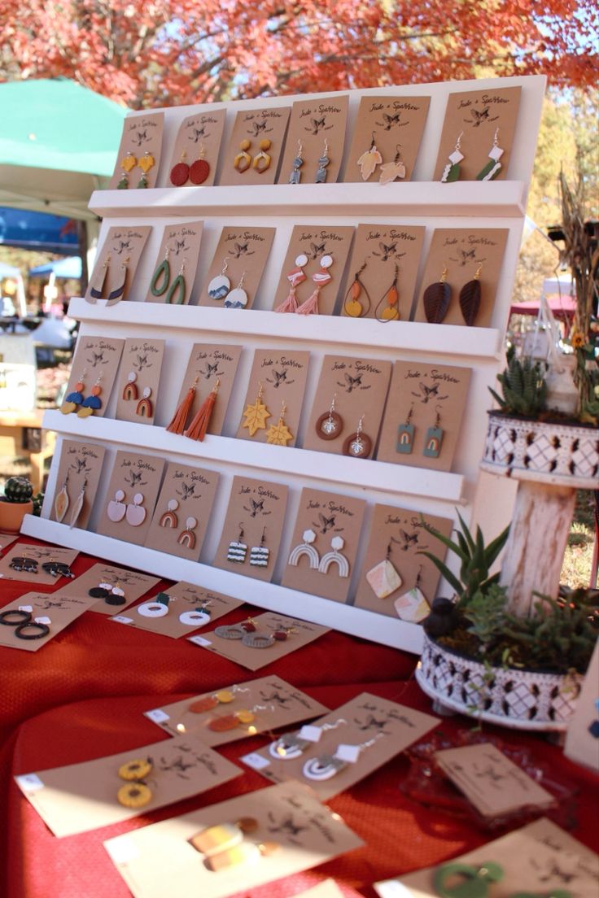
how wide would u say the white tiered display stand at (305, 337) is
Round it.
Approx. 0.7 meters.
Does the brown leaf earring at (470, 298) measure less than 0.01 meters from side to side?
No.
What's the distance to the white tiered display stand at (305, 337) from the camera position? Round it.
Approx. 1.4 meters.
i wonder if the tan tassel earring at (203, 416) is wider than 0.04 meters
No.
